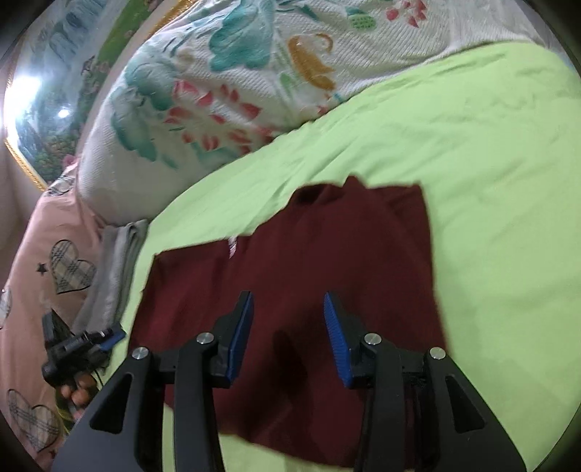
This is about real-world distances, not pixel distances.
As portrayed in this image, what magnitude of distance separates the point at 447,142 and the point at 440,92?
117 mm

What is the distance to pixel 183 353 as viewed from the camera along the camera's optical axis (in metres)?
0.066

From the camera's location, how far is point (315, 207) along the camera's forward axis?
9.13 inches

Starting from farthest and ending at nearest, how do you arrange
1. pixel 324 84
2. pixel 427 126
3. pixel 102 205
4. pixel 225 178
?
pixel 102 205
pixel 225 178
pixel 324 84
pixel 427 126

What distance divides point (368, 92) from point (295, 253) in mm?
313

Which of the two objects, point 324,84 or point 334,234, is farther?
point 324,84

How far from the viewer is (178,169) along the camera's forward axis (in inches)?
18.82

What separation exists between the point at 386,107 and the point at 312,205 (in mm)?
200

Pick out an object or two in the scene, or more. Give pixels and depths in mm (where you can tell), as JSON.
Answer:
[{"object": "small white label", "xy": [232, 249]}, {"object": "bed", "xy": [225, 84], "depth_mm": 333}]

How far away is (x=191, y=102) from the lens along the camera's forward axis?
35.1cm

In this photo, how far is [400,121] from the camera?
0.771 ft

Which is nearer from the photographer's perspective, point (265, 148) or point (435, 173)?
point (435, 173)

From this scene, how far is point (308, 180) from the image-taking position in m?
0.290

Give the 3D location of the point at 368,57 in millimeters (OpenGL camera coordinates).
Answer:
(147, 323, -281)

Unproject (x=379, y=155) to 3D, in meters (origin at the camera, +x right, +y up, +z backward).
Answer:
(0.109, 0.097, -0.233)

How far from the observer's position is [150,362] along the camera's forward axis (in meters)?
0.060

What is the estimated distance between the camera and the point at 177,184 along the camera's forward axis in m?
0.514

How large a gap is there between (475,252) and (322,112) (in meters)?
0.349
